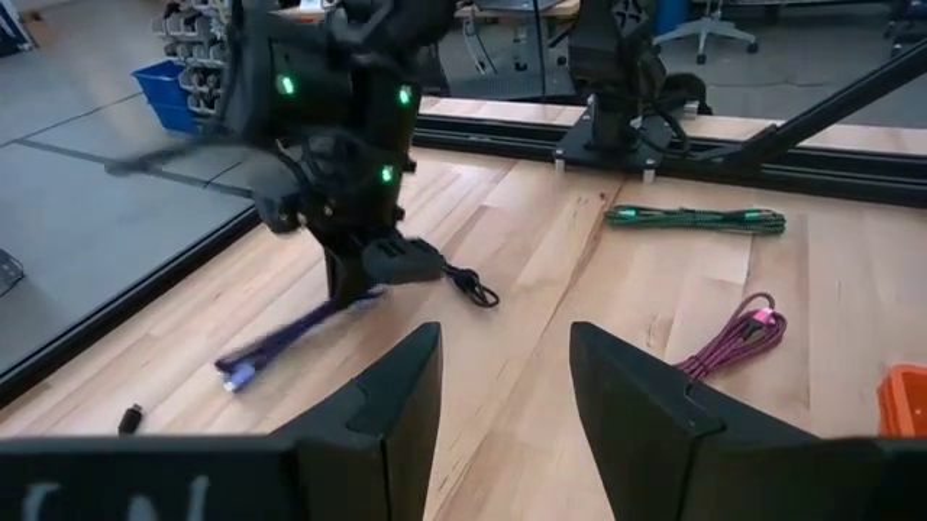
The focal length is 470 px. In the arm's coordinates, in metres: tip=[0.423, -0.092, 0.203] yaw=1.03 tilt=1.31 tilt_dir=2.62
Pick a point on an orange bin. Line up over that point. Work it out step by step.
Orange bin: pixel (903, 390)
Going straight down, the gripper lands: below the picture
Gap right in the picture: about 0.198 m
Gap up in the picture: about 0.075 m
Picture right, in the arm's axes = (cos(yaw), sin(yaw)) = (cos(1.03), sin(1.03)) = (0.515, 0.857)
Picture up, in the arm's axes = (-sin(yaw), cos(yaw)) = (-0.857, 0.515)
Move = gap right * picture right + gap up * picture up = 0.198 * (0.515, 0.857) + 0.075 * (-0.857, 0.515) = (0.038, 0.208) m
Target = tip + move = (0.423, -0.092) + (0.038, 0.208) = (0.461, 0.116) m
Length of the move = sqrt(0.038^2 + 0.208^2) = 0.211 m
Lined up before the move (within 0.02 m)? 0.211 >= 0.02, so no
